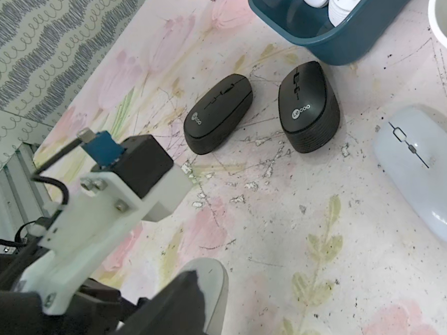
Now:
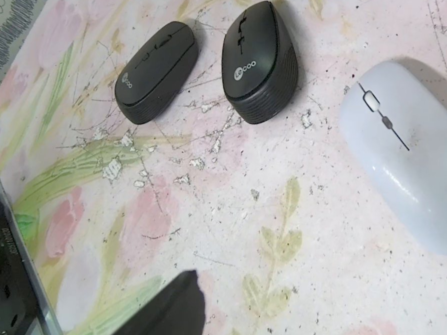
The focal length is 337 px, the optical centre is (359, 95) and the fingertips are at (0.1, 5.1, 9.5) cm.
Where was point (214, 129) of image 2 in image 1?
[266, 159]
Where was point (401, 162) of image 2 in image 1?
[423, 177]
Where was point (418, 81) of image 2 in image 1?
[433, 121]
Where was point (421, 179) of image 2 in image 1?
[437, 189]
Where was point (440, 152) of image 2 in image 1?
out of view
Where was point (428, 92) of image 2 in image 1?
[441, 129]
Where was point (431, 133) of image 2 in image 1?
[444, 157]
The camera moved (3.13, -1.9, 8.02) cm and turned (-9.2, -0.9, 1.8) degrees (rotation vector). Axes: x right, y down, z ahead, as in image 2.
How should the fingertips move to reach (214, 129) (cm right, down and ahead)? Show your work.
Match in image 1: (266, 159)
Lens distortion: small
Without the rotation = (266, 159) rotated by (9.2, 0.9, -1.8) degrees = (274, 107)
Shift in x = 274 − 214 = 60 px
Pixels from centre = 274 − 359 = -85 px
Depth = (focal length × move right − pixels from centre × move ahead) / shift = (337 × 3.13 − (-85) × 8.02) / 60 = (1054.81 − (-681.7)) / 60 = 1736.51 / 60 = 28.9 cm
Right of the camera = (x − centre x) × depth / focal length = (214 − 359) × 28.9 / 337 = -12.4 cm
Down from the camera = (y − centre y) × depth / focal length = (129 − 95) × 28.9 / 337 = 2.9 cm
From the fingertips = (right, down, depth) − fingertips = (-12.4, 2.9, 28.9) − (0.1, 5.1, 9.5) = (-12.5, -2.2, 19.4) cm
Would closing now pinch that exact spot? no
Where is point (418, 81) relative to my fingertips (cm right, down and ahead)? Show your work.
Match in image 1: (433, 121)
Lens distortion: small
Without the rotation = (433, 121) rotated by (9.2, 0.9, -1.8) degrees = (439, 64)
Shift in x = 439 − 418 = 21 px
Pixels from centre = 439 − 359 = 80 px
Depth = (focal length × move right − pixels from centre × move ahead) / shift = (337 × 3.13 − 80 × 8.02) / 21 = (1054.81 − 641.6) / 21 = 413.21 / 21 = 19.7 cm
Right of the camera = (x − centre x) × depth / focal length = (418 − 359) × 19.7 / 337 = 3.4 cm
Down from the camera = (y − centre y) × depth / focal length = (81 − 95) × 19.7 / 337 = -0.8 cm
From the fingertips = (right, down, depth) − fingertips = (3.4, -0.8, 19.7) − (0.1, 5.1, 9.5) = (3.3, -5.9, 10.2) cm
Would closing now pinch that exact spot? no
